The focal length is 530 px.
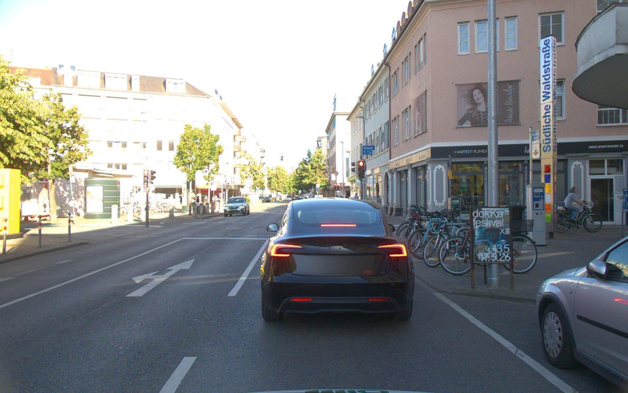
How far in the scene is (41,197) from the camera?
33846 mm

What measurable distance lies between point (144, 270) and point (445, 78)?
20458 mm

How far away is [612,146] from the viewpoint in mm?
24657

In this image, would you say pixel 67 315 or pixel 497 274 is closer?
pixel 67 315

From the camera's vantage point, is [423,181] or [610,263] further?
[423,181]

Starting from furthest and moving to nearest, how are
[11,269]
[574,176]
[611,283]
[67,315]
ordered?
[574,176] > [11,269] > [67,315] > [611,283]

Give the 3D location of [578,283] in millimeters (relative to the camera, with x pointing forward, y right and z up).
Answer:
(4567, 2241, -744)

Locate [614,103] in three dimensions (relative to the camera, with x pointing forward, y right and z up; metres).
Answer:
(13.94, 7.79, 2.26)

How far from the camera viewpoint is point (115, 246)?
56.9 feet

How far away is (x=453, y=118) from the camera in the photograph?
2712 centimetres

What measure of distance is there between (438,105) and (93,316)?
913 inches

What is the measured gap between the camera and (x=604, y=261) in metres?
4.08

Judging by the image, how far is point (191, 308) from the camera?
7.16 metres

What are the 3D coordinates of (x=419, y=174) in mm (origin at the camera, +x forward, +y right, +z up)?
(32437, 6142, 1089)

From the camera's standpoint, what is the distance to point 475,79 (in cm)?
2676

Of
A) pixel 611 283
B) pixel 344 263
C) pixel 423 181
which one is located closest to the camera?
pixel 611 283

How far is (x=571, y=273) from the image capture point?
485cm

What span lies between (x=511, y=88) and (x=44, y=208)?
2909 cm

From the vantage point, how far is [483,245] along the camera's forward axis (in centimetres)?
851

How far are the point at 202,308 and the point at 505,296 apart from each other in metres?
4.45

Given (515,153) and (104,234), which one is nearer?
(104,234)

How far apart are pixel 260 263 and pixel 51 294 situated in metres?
4.45

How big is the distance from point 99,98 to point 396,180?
56932 mm
